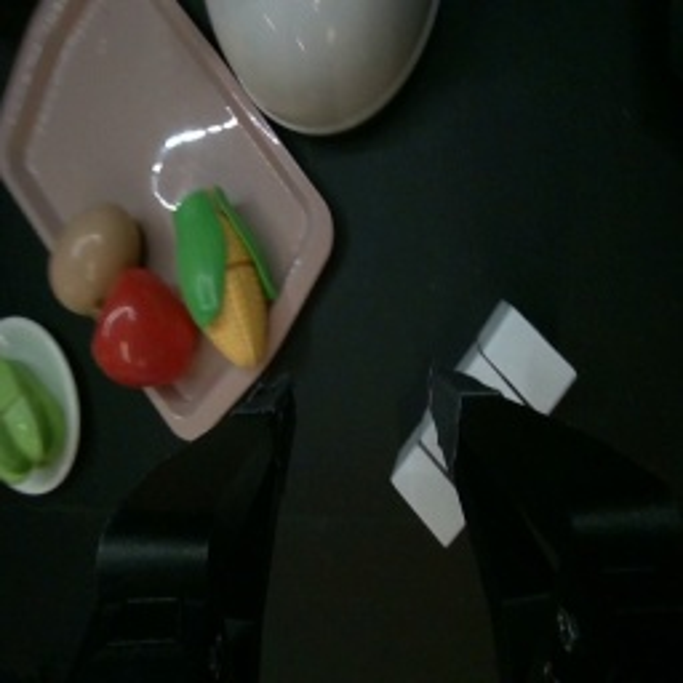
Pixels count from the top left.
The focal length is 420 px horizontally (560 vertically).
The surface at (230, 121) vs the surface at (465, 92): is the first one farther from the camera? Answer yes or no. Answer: Yes
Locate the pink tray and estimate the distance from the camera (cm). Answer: (110, 137), 27.6 cm
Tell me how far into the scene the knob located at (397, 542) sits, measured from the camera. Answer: No knob visible
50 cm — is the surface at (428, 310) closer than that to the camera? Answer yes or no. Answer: Yes
